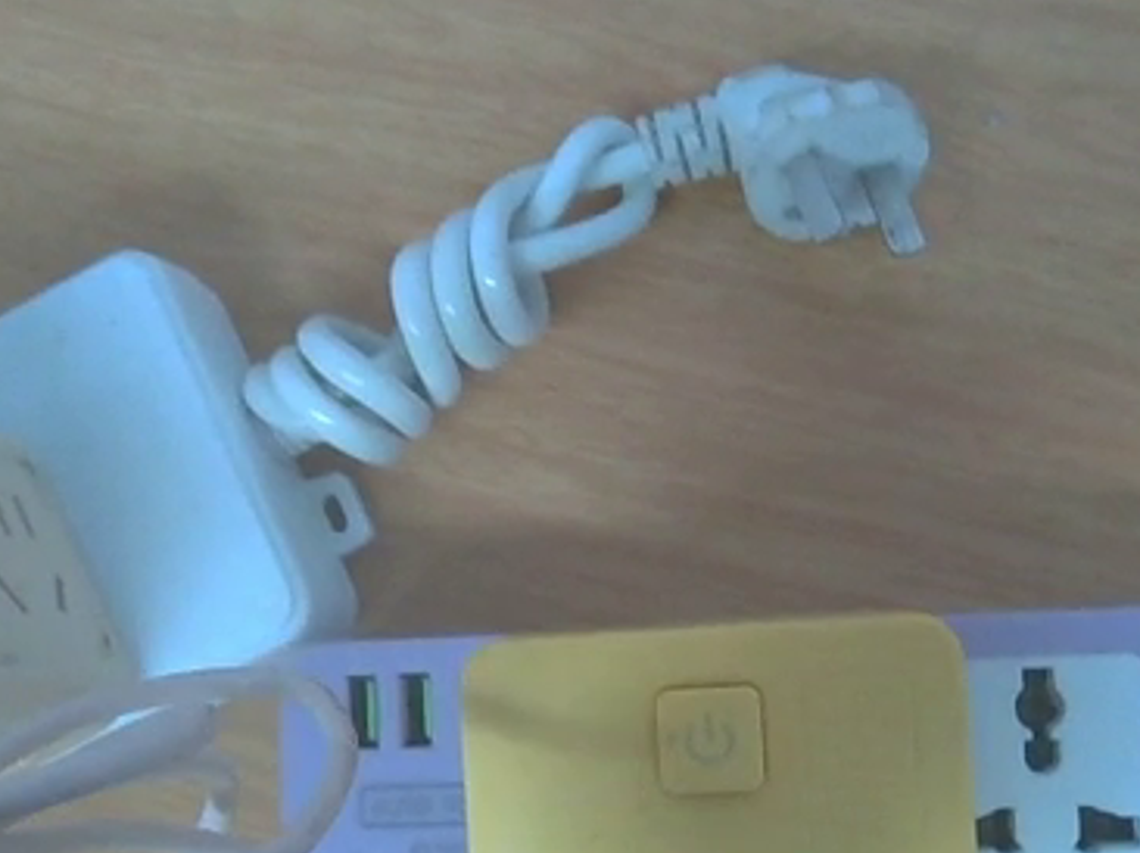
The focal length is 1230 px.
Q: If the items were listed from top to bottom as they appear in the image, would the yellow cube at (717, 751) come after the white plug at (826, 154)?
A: Yes
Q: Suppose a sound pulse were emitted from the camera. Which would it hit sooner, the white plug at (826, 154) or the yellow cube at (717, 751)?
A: The yellow cube
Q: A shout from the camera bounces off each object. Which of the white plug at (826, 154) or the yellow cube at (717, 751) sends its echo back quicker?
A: The yellow cube
